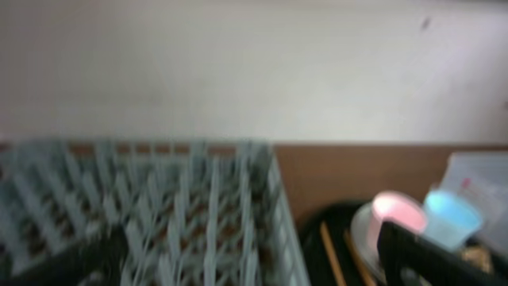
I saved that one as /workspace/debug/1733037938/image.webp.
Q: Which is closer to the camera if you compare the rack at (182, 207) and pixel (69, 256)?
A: Pixel (69, 256).
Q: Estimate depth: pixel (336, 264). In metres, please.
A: Somewhere near 0.416 m.
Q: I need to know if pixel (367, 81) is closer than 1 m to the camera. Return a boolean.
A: true
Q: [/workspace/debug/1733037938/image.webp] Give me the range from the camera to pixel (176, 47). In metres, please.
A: I'd say 0.586 m.
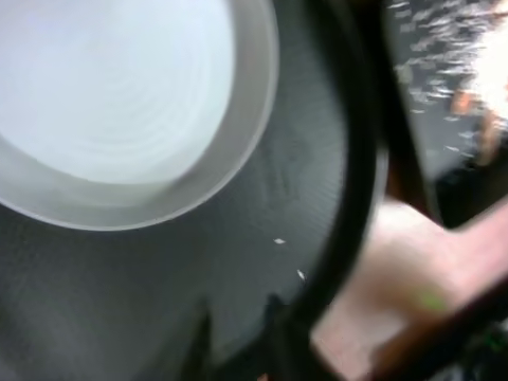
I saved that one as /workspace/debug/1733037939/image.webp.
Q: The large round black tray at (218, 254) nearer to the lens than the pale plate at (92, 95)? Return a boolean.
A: false
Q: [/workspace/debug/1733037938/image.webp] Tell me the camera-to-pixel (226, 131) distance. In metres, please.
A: Roughly 0.704 m.
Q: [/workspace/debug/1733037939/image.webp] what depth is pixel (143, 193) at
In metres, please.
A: 0.208 m.
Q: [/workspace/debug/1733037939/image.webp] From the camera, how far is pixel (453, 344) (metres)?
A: Estimated at 0.351 m.
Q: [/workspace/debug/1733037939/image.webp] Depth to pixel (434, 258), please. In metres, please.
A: 0.322 m.
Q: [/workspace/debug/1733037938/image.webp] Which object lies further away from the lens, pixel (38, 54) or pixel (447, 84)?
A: Looks like pixel (447, 84).
